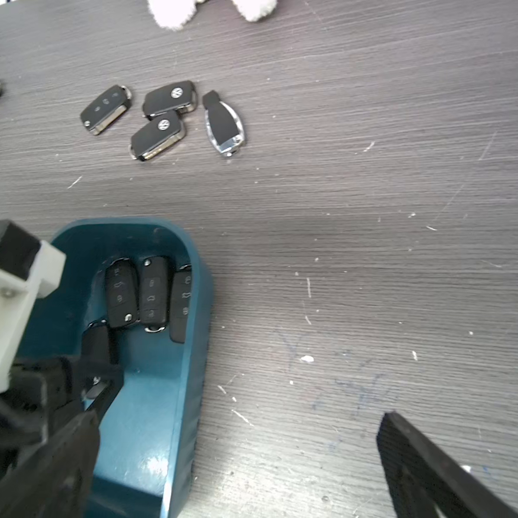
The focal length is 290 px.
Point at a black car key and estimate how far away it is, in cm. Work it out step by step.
Location: (114, 101)
Opposite edges: (84, 127), (128, 89)
Apparent size = sqrt((128 - 84)^2 + (127 - 89)^2) = 58 px
True size: about 7.0 cm
Depth = focal length * true size / apparent size = 290 * 7.0 / 58 = 35.0 cm
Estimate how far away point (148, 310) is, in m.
0.27
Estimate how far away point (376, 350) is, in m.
0.23
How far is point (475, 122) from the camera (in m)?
0.25
